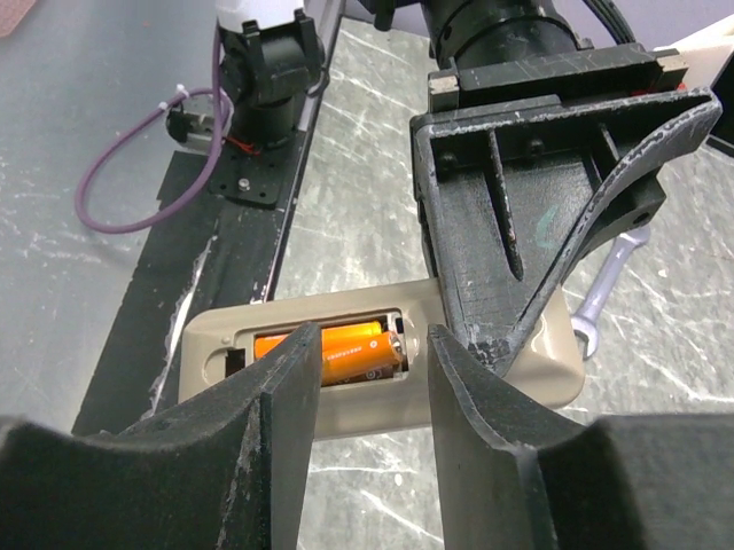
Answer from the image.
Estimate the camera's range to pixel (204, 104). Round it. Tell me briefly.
In camera coordinates, pixel (204, 104) has a depth of 0.56 m.

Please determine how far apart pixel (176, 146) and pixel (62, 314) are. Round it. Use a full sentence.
The segment joining pixel (176, 146) and pixel (62, 314) has a length of 0.21 m.

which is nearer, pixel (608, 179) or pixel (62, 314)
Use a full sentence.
Of pixel (608, 179) and pixel (62, 314), the camera is closer to pixel (608, 179).

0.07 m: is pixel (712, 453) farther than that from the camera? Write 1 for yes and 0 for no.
0

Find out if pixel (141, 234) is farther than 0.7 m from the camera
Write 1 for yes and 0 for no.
0

